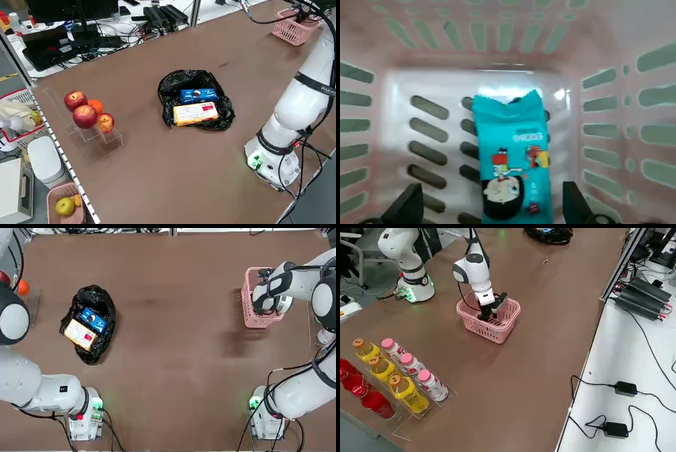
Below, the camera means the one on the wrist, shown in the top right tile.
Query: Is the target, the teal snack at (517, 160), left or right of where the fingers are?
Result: Right.
